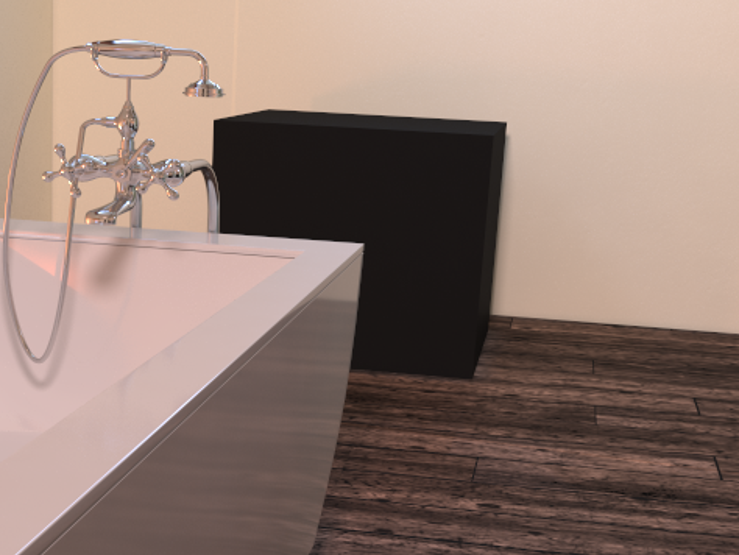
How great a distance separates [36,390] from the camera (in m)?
2.56

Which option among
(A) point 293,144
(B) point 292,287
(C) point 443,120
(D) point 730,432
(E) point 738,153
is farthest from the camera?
(E) point 738,153

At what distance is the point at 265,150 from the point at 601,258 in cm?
162

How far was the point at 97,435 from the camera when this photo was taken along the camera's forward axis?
4.26 feet

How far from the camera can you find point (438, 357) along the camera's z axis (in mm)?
4366

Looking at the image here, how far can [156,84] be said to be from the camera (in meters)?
5.48

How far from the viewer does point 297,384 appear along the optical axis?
2.07 meters

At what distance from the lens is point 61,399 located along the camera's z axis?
8.38ft

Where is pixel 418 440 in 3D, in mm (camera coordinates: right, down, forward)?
(130, 433, 3660)

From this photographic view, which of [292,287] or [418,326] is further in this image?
[418,326]

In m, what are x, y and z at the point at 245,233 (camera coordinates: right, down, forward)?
(-0.39, -0.14, 4.38)

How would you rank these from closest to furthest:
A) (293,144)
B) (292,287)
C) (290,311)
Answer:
1. (290,311)
2. (292,287)
3. (293,144)

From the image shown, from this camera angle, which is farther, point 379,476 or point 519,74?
point 519,74

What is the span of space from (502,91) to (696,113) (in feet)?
2.35

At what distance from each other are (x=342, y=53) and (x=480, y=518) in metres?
2.69

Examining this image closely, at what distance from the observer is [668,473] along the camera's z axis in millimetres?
3495

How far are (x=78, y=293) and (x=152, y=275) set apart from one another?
0.15 metres

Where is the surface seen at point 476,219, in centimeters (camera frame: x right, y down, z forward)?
(33, -18, 426)

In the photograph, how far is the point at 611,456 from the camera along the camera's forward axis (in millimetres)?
3619

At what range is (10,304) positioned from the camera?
2.45 meters

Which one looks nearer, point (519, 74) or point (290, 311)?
point (290, 311)

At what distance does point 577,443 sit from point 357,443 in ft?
1.97

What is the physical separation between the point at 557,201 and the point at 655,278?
475 millimetres
